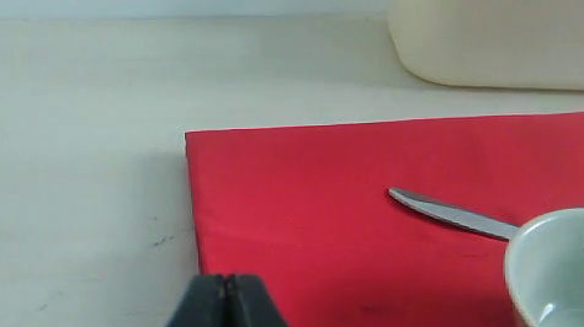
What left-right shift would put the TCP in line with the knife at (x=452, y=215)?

Around 13.6 cm to the right.

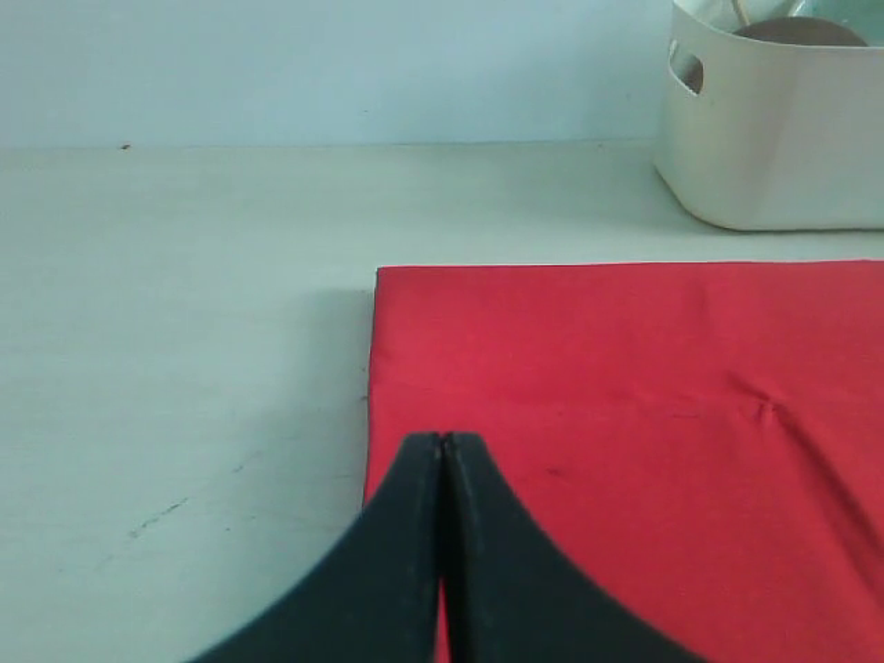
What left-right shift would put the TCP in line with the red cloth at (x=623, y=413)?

Around 9.5 cm to the right.

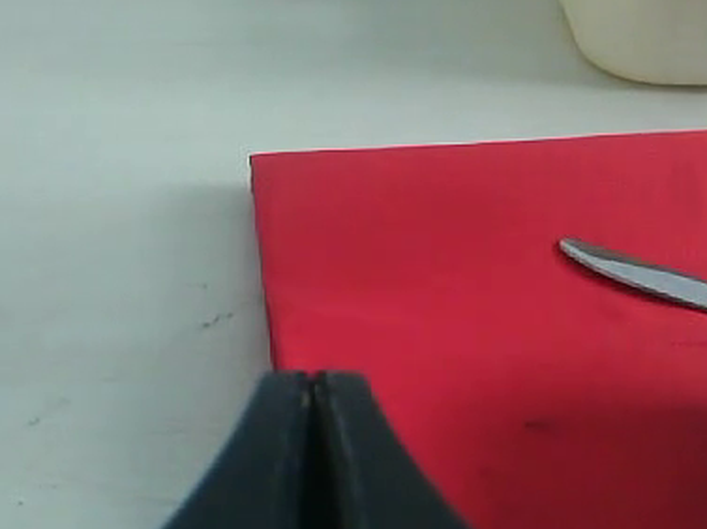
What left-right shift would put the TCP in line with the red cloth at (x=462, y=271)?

Around 6.1 cm to the right.

